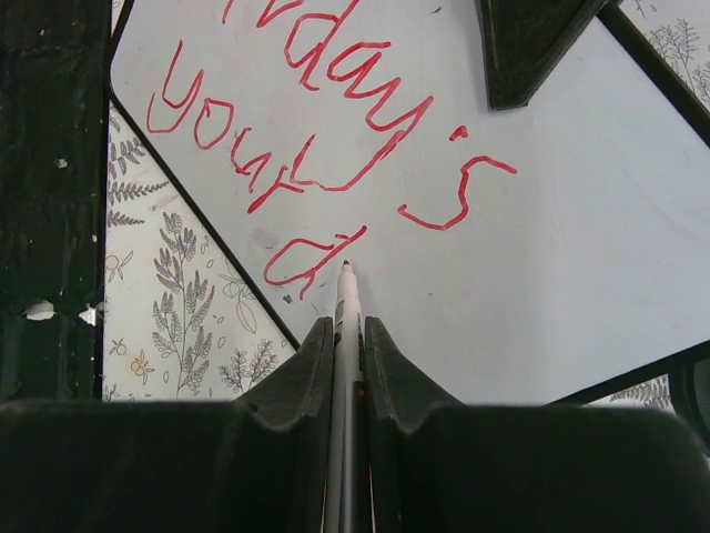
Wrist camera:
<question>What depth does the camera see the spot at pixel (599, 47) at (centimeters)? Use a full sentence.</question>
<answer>From the viewpoint of this photo, the spot at pixel (599, 47) is 13.9 centimeters away.</answer>
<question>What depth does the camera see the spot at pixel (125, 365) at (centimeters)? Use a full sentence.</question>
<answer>From the viewpoint of this photo, the spot at pixel (125, 365) is 25.1 centimeters away.</answer>
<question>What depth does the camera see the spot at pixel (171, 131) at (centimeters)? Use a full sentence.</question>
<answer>From the viewpoint of this photo, the spot at pixel (171, 131) is 25.0 centimeters away.</answer>
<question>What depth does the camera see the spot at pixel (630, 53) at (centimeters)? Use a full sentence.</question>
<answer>From the viewpoint of this photo, the spot at pixel (630, 53) is 13.6 centimeters away.</answer>
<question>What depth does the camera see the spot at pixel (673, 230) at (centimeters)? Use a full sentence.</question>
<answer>From the viewpoint of this photo, the spot at pixel (673, 230) is 14.5 centimeters away.</answer>
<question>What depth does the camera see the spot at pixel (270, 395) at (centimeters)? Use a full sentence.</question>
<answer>From the viewpoint of this photo, the spot at pixel (270, 395) is 8.1 centimeters away.</answer>
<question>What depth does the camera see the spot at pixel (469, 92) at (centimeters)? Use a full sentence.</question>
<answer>The estimated depth of the spot at pixel (469, 92) from the camera is 16.0 centimeters.</answer>
